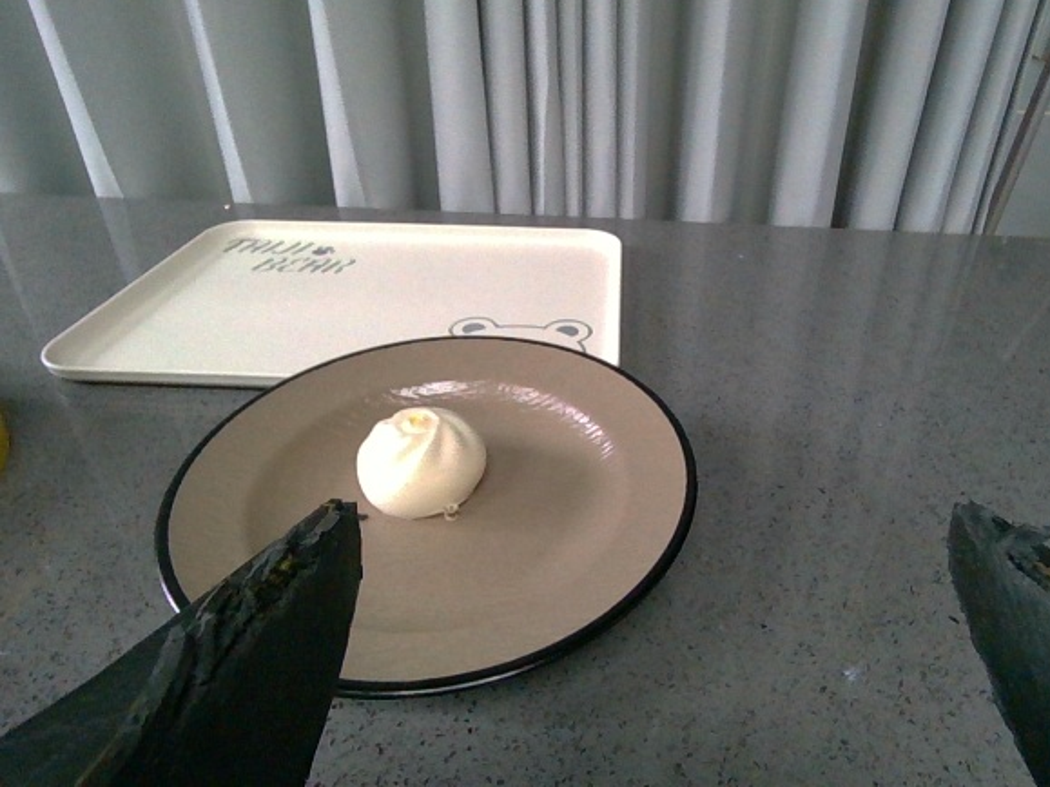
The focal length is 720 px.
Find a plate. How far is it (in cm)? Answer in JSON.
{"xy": [573, 523], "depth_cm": 31.3}
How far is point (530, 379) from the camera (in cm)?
38.1
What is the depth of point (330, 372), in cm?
37.1
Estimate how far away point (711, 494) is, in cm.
36.5
